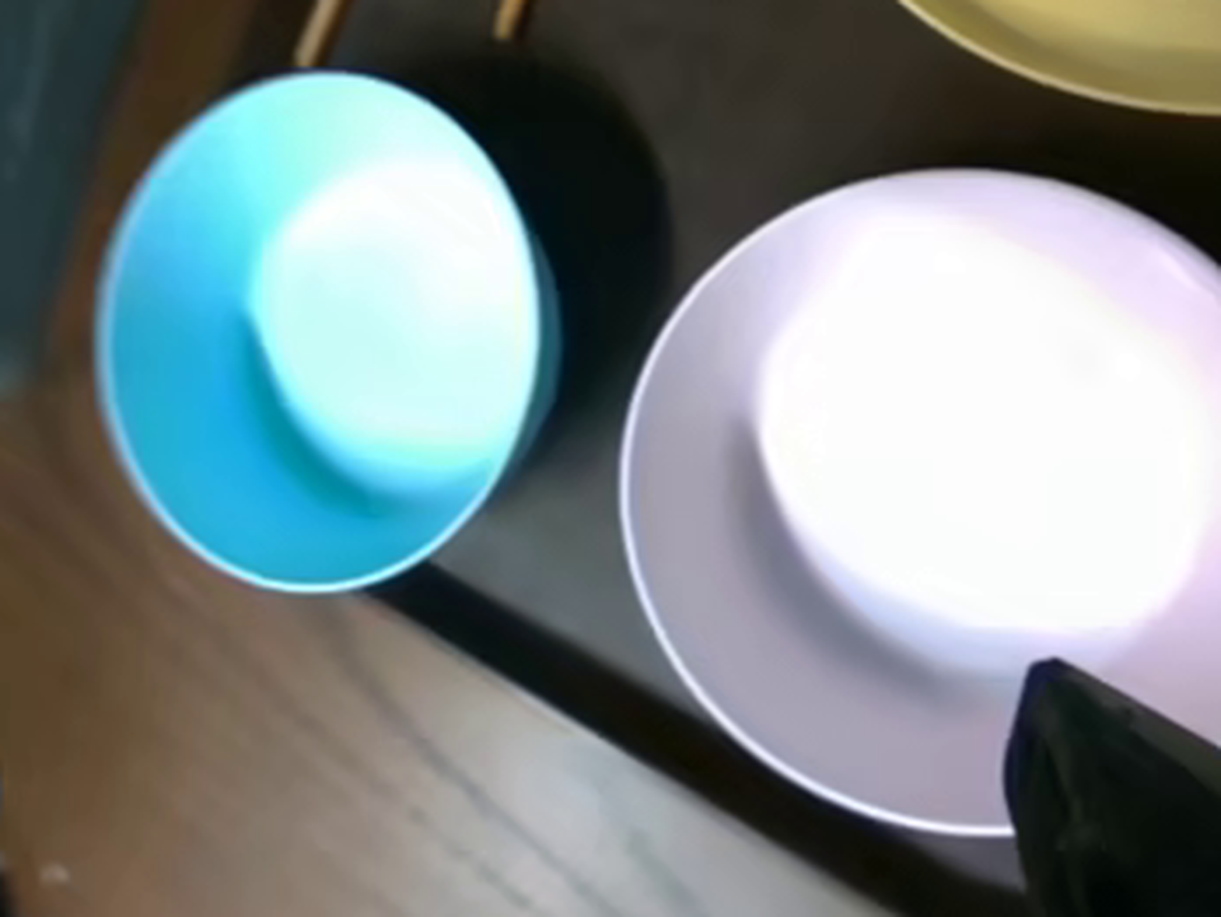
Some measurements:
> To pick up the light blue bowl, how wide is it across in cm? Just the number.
11.7
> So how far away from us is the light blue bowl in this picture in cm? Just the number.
30.8
